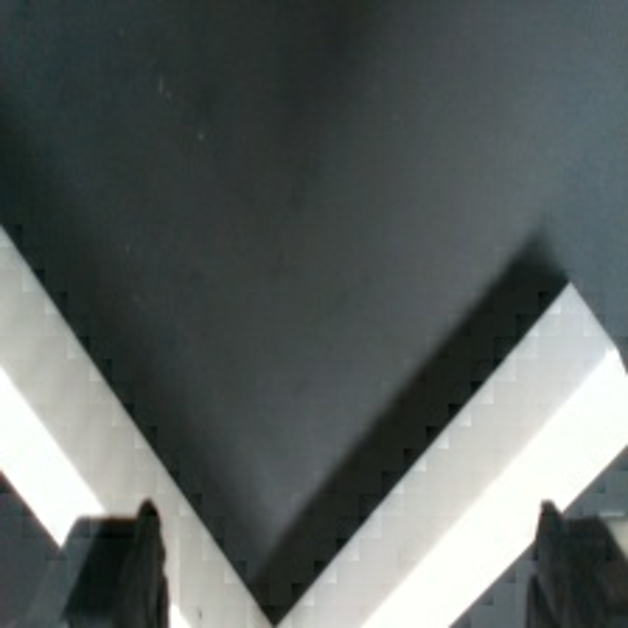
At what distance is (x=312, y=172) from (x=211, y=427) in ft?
0.235

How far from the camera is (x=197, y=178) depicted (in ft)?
0.508

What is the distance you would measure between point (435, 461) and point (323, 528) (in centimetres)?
5.0

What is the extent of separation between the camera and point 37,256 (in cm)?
16.3

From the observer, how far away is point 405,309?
164mm

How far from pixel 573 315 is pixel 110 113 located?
0.165 m

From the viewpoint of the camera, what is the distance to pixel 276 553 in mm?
192

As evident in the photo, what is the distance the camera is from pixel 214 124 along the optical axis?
0.151m

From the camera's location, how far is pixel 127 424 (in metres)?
0.174

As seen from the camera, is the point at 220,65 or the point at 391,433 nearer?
the point at 220,65

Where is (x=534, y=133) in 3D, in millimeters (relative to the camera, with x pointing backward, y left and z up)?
(-149, -72, 33)

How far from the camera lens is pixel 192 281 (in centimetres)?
16.4

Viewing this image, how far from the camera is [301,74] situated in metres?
0.146

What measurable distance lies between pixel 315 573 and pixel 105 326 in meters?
0.104

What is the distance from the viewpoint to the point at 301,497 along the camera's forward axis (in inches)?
7.28

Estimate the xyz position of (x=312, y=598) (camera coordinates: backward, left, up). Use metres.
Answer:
(-0.190, 0.003, -0.070)

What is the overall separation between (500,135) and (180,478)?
143mm

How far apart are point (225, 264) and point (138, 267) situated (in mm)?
32

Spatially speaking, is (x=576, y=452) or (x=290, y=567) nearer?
(x=576, y=452)

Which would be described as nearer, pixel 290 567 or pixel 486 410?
pixel 486 410

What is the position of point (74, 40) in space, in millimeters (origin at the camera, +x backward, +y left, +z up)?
(-145, 80, 49)
